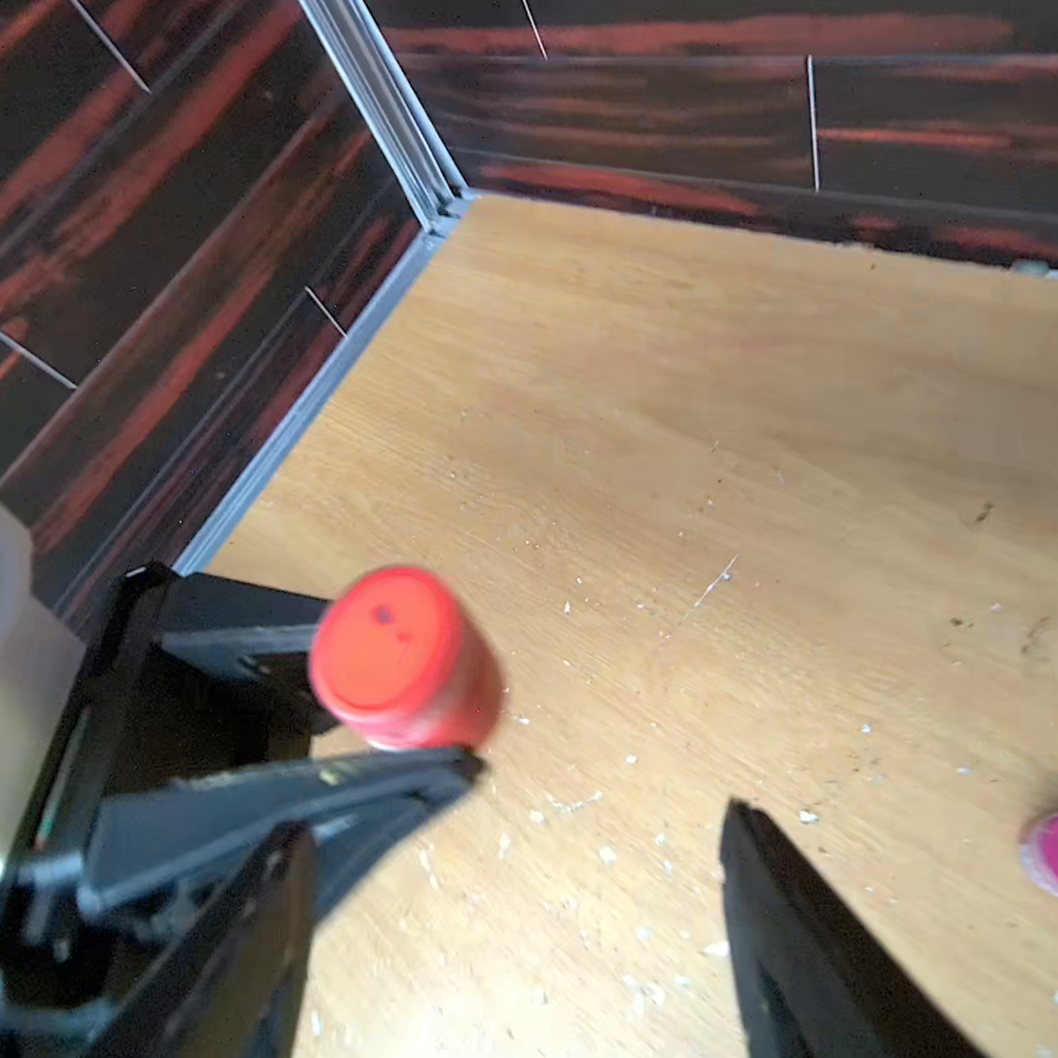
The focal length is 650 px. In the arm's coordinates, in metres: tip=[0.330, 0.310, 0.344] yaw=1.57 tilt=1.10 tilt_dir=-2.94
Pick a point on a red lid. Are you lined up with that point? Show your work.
Red lid: pixel (383, 655)
Spot straight below the gripper: (736, 924)
Error right in the image: about -0.032 m
Error up in the image: about 0.036 m
Image right, in the arm's axes = (cos(yaw), sin(yaw)) = (cos(1.57), sin(1.57)) = (0.001, 1.000)
Image up, in the arm's axes = (-sin(yaw), cos(yaw)) = (-1.000, 0.001)
Move = error right * image right + error up * image up = -0.032 * (0.001, 1.000) + 0.036 * (-1.000, 0.001) = (-0.036, -0.032) m
New position = tip + move = (0.330, 0.310) + (-0.036, -0.032) = (0.294, 0.278) m
Length of the move = sqrt((-0.036)^2 + (-0.032)^2) = 0.048 m
Lined up (within 0.02 m)? 0.048 >= 0.02, so no
